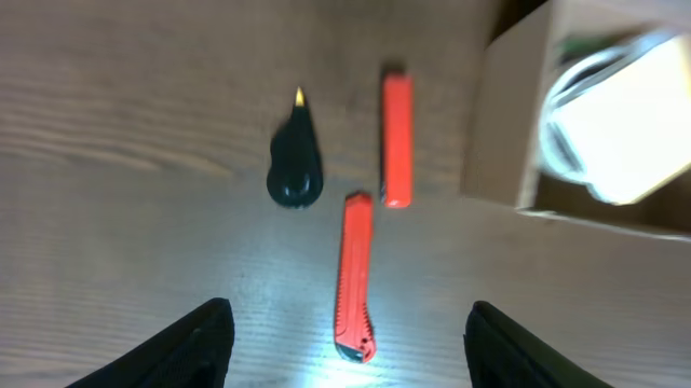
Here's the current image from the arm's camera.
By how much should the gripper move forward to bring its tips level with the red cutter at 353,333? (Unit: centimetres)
15 cm forward.
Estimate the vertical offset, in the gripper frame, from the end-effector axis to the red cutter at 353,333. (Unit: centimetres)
About 17 cm down.
